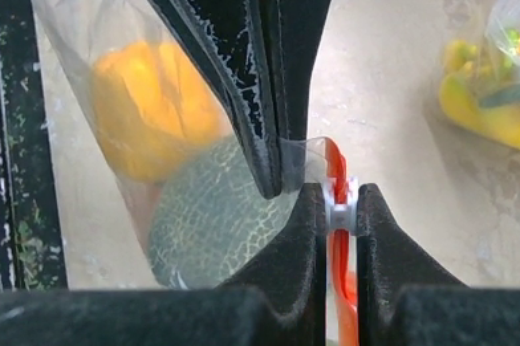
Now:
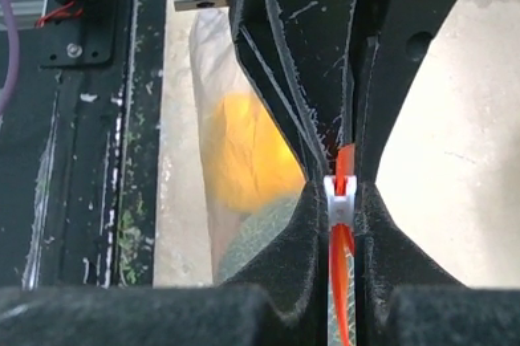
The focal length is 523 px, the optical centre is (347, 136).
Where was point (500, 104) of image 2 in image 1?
[393, 70]
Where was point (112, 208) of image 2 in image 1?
[5, 222]
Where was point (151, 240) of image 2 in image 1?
[58, 249]
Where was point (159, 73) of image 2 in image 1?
[35, 67]
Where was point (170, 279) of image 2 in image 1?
[88, 284]
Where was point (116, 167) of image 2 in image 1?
[2, 177]
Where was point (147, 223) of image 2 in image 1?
[49, 231]
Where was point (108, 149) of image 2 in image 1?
out of view
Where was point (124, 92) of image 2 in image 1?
out of view
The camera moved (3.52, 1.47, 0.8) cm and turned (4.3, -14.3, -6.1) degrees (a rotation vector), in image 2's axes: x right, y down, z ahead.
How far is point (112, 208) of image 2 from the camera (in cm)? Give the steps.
Match in image 1: (5, 222)
Lens distortion: too large to triangulate
Depth by eye ≈ 46.0 cm
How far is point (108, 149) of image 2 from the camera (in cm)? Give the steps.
Match in image 1: out of view, so can't triangulate
Depth by eye ≈ 47.9 cm
